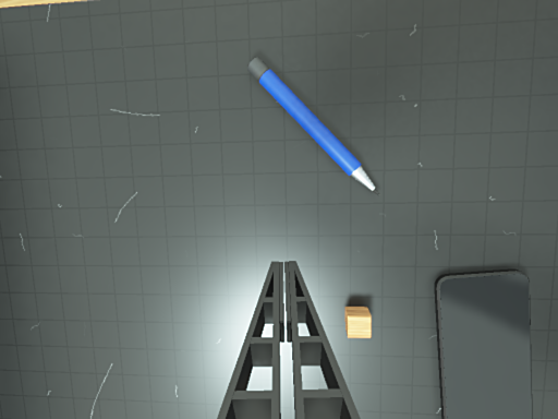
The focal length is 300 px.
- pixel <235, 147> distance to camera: 25.8cm
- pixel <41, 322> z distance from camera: 29.5cm
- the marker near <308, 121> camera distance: 23.8cm
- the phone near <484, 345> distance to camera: 25.1cm
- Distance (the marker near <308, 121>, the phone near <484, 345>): 23.2cm
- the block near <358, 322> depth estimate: 24.7cm
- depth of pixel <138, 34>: 25.4cm
